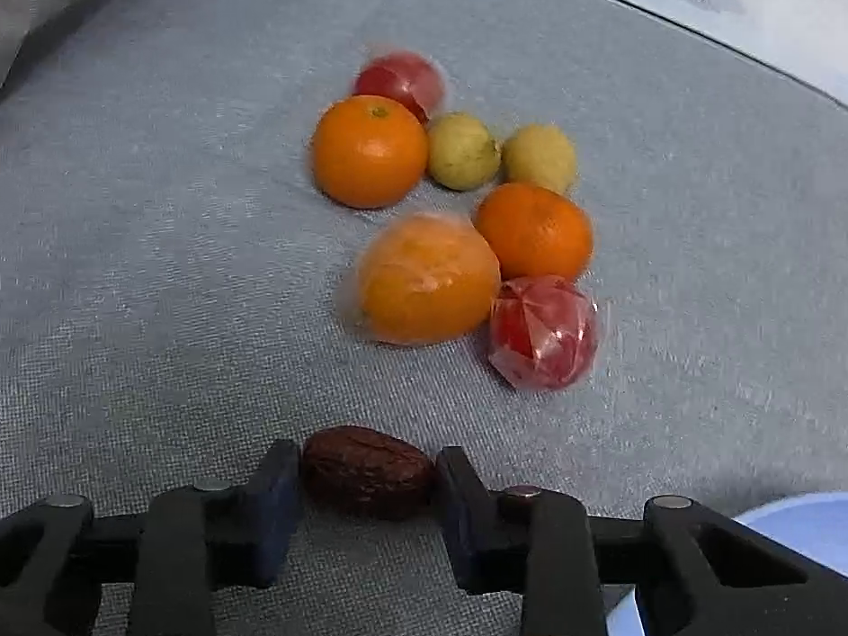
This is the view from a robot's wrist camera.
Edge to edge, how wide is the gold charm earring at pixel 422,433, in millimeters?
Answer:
I can't tell, because I don't see any gold charm earring.
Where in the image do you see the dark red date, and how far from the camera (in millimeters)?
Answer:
370,485, 157 mm
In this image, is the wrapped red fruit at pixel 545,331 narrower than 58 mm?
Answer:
Yes
